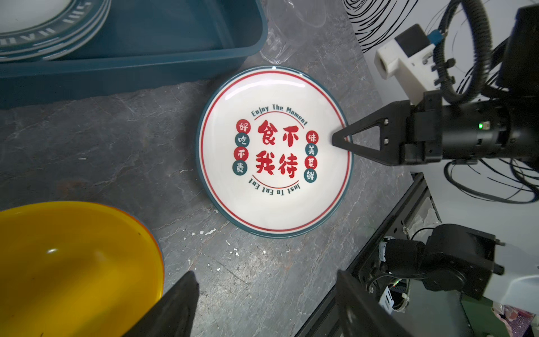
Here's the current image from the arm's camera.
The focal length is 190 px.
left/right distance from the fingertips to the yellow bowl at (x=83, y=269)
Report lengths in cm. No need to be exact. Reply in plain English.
To line the gripper up with the yellow bowl at (x=83, y=269), it needs to move 14 cm left.
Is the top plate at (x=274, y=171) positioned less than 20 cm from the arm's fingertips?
Yes.
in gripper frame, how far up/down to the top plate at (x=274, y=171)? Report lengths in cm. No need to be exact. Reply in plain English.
The gripper's vertical error to the top plate at (x=274, y=171), expressed in its own frame, is 2 cm down.
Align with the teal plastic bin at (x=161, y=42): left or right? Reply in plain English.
Relative to my fingers, the teal plastic bin at (x=161, y=42) is on my left.
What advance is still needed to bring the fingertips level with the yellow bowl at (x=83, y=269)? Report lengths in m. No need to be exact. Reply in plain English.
The forward distance from the fingertips along the gripper's pointing direction to the yellow bowl at (x=83, y=269) is 0.04 m.
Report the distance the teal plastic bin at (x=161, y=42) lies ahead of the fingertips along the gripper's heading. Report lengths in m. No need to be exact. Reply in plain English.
The axial distance from the jaws to the teal plastic bin at (x=161, y=42) is 0.21 m.
